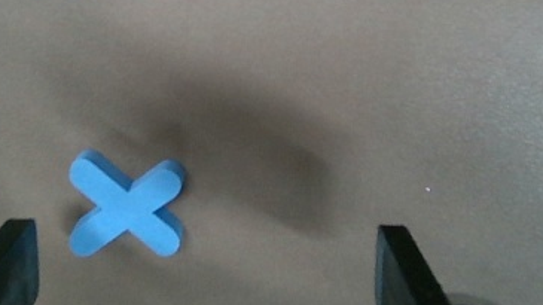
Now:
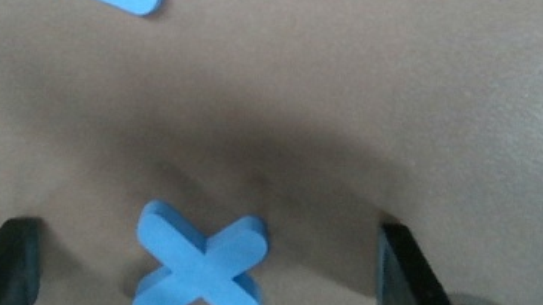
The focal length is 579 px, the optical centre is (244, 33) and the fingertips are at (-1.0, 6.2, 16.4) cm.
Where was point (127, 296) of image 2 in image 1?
[64, 232]
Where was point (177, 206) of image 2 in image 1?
[106, 152]
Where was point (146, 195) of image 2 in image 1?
[79, 145]
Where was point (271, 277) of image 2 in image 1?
[190, 211]
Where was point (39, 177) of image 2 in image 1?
out of view
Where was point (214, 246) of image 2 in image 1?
[137, 185]
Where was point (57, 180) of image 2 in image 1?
[1, 135]
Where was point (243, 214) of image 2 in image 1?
[164, 158]
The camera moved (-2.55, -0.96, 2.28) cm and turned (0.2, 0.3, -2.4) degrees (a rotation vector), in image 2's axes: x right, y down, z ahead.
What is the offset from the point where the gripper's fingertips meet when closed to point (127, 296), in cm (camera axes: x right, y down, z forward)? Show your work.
Match in image 1: (64, 232)
Lens distortion: small
With the camera's turn undone = (64, 232) rotated by (-0.2, -0.3, 2.4) degrees = (52, 227)
Parallax in x = 52 - 127 = -75 px
Pixels from centre = 52 - 244 = -192 px
Depth = (focal length × move right - pixels from centre × move ahead) / parallax = (579 × (-2.55) - (-192) × 2.28) / (-75) = (-1476.45 - (-437.76)) / (-75) = -1038.69 / (-75) = 13.8 cm
Right of the camera = (x - centre x) × depth / focal length = (127 - 244) × 13.8 / 579 = -2.8 cm
Down from the camera = (y - centre y) × depth / focal length = (296 - 33) × 13.8 / 579 = 6.3 cm
From the fingertips = (right, down, depth) - fingertips = (-2.8, 6.3, 13.8) - (-1.0, 6.2, 16.4) = (-1.8, 0.1, -2.6) cm
Between the fingers? maybe
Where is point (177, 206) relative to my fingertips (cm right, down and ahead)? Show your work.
Match in image 1: (106, 152)
Lens distortion: small
With the camera's turn undone = (106, 152) rotated by (-0.2, -0.3, 2.4) degrees = (98, 148)
Parallax in x = 98 - 177 = -79 px
Pixels from centre = 98 - 244 = -146 px
Depth = (focal length × move right - pixels from centre × move ahead) / parallax = (579 × (-2.55) - (-146) × 2.28) / (-79) = (-1476.45 - (-332.88)) / (-79) = -1143.57 / (-79) = 14.5 cm
Right of the camera = (x - centre x) × depth / focal length = (177 - 244) × 14.5 / 579 = -1.7 cm
Down from the camera = (y - centre y) × depth / focal length = (206 - 33) × 14.5 / 579 = 4.3 cm
From the fingertips = (right, down, depth) - fingertips = (-1.7, 4.3, 14.5) - (-1.0, 6.2, 16.4) = (-0.7, -1.9, -1.9) cm
Between the fingers? no
